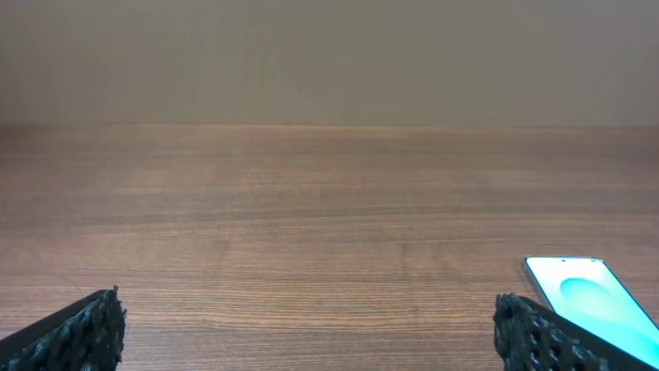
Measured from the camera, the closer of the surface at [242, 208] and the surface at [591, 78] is the surface at [242, 208].
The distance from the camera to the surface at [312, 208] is 432mm.
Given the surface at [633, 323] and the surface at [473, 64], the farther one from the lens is the surface at [473, 64].
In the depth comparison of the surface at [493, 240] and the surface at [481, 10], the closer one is the surface at [493, 240].
